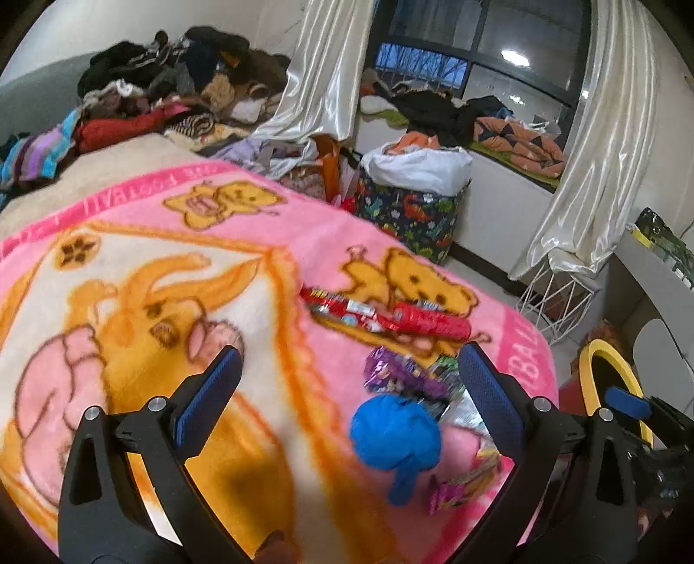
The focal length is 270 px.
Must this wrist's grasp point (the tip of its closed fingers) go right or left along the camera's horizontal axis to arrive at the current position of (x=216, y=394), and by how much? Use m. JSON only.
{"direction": "left", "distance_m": 0.046}

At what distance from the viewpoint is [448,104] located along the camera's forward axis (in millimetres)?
1222

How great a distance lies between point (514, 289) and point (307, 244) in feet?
4.789

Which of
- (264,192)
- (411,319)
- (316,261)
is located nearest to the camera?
(411,319)

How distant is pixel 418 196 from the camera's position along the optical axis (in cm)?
103.9

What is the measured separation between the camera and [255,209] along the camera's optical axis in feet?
1.382

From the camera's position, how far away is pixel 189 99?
993 mm

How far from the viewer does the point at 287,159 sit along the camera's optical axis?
1.147 meters

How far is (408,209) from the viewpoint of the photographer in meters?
1.090

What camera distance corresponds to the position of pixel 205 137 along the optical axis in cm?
115.1

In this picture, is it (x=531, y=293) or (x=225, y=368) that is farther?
(x=531, y=293)

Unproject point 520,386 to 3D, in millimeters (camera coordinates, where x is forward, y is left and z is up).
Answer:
(72, -60, -38)

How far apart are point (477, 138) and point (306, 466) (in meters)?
1.526

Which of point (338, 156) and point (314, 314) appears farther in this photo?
point (338, 156)

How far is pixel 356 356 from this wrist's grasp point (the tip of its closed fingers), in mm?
111

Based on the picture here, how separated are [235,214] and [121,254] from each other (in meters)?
0.192

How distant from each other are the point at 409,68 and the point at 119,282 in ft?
8.270

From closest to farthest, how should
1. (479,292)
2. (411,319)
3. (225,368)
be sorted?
(225,368), (411,319), (479,292)

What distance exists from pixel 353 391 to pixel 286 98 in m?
1.680

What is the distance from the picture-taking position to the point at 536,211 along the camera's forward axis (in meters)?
1.122

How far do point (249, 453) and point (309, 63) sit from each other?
1771 millimetres

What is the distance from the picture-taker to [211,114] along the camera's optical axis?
3.705 feet

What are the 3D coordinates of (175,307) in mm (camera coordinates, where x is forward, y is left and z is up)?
(212, 161, -30)

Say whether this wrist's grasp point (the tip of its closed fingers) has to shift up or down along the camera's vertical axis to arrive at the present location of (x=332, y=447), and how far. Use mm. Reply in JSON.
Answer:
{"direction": "down", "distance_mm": 84}

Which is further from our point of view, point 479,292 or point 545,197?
point 545,197

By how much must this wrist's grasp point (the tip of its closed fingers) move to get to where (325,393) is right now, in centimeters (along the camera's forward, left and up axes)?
(6.2, 1.6, -5.6)

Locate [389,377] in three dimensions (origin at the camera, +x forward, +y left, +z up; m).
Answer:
(0.200, -0.034, -0.080)
